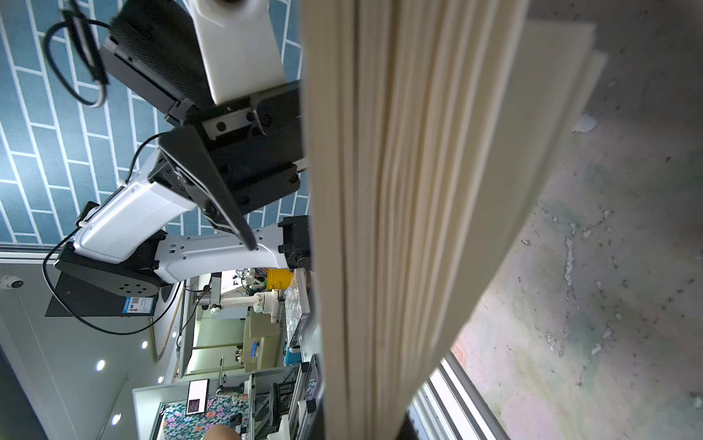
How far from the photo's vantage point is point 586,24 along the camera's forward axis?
18.3cm

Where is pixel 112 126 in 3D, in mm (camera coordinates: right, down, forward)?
(-518, -205, 524)

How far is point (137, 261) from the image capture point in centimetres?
34.7

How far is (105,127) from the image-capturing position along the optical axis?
1.710 feet

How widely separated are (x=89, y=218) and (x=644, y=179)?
496 millimetres

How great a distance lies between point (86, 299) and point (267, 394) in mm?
406

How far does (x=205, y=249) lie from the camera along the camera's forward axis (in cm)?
37.4

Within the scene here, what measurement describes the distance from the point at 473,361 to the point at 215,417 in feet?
11.792

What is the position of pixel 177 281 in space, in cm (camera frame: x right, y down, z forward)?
(-27.7, 7.3, 37.9)

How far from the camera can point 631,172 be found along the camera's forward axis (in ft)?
0.508

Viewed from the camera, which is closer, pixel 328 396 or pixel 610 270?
pixel 328 396

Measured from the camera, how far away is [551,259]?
0.192 m

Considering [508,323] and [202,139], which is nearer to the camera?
[202,139]

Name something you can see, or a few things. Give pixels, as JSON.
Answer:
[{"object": "pages", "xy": [399, 228]}]

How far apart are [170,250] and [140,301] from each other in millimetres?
79

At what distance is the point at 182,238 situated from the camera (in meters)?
0.384

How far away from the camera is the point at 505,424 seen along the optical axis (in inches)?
8.38

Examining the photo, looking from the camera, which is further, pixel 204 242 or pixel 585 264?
pixel 204 242
